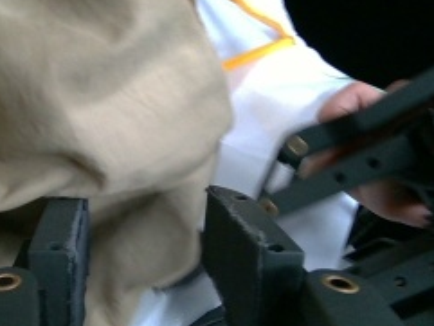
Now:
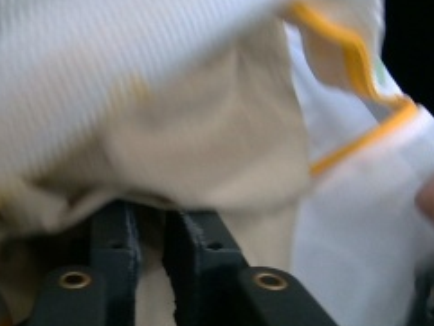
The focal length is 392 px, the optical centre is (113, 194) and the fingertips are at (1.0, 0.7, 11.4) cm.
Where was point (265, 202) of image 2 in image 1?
[197, 160]
